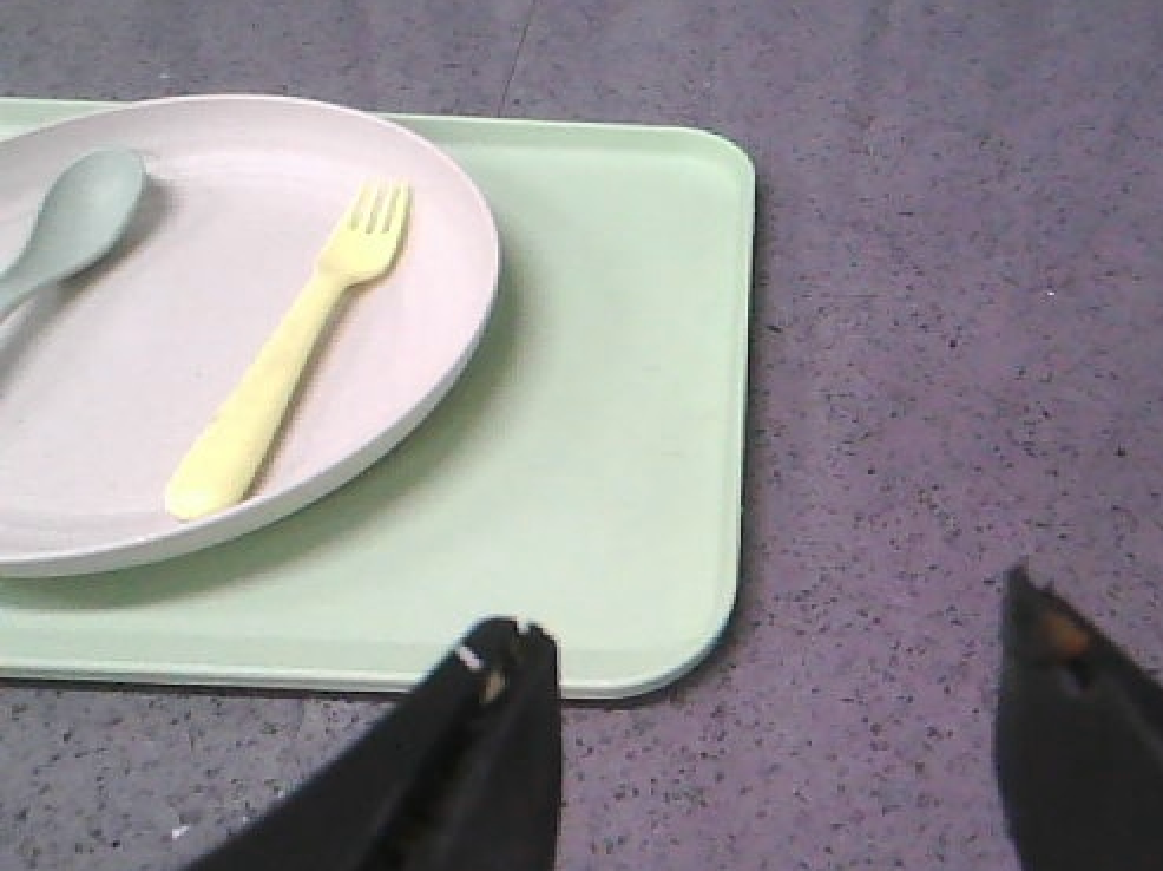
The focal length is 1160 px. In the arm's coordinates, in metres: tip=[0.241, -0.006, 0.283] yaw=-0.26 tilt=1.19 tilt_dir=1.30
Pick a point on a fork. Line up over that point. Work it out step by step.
Fork: at (218, 470)
Spot straight below the gripper: below the picture
Error right in the picture: about -0.165 m
Error up in the picture: about 0.178 m
Picture right, in the arm's axes = (cos(yaw), sin(yaw)) = (cos(-0.26), sin(-0.26)) = (0.966, -0.257)
Picture up, in the arm's axes = (-sin(yaw), cos(yaw)) = (0.257, 0.966)
Move = error right * picture right + error up * picture up = -0.165 * (0.966, -0.257) + 0.178 * (0.257, 0.966) = (-0.114, 0.214) m
New position = tip + move = (0.241, -0.006) + (-0.114, 0.214) = (0.127, 0.208) m
Length of the move = sqrt((-0.114)^2 + 0.214^2) = 0.242 m
Lined up already (within 0.02 m)? 0.242 >= 0.02, so no
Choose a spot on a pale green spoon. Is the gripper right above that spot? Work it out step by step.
Pale green spoon: at (86, 211)
Spot straight below the gripper: below the picture
Error right in the picture: about -0.243 m
Error up in the picture: about 0.289 m
Picture right, in the arm's axes = (cos(yaw), sin(yaw)) = (cos(-0.26), sin(-0.26)) = (0.966, -0.257)
Picture up, in the arm's axes = (-sin(yaw), cos(yaw)) = (0.257, 0.966)
Move = error right * picture right + error up * picture up = -0.243 * (0.966, -0.257) + 0.289 * (0.257, 0.966) = (-0.160, 0.342) m
New position = tip + move = (0.241, -0.006) + (-0.160, 0.342) = (0.081, 0.336) m
Length of the move = sqrt((-0.160)^2 + 0.342^2) = 0.378 m
Lined up (within 0.02 m)? 0.378 >= 0.02, so no
